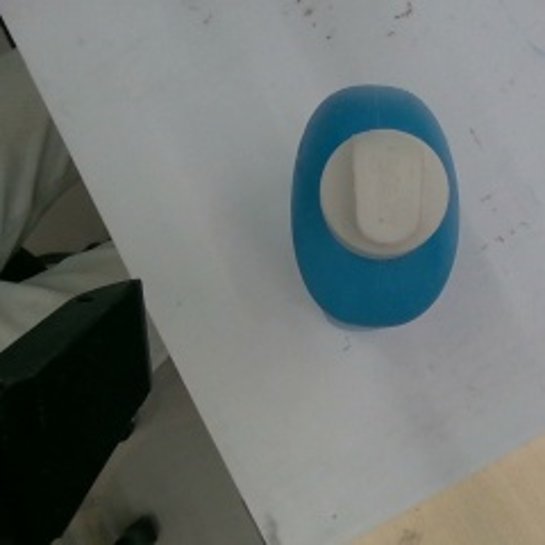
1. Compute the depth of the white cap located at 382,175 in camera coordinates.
11.7 centimeters
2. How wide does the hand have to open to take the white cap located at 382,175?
3.2 centimeters
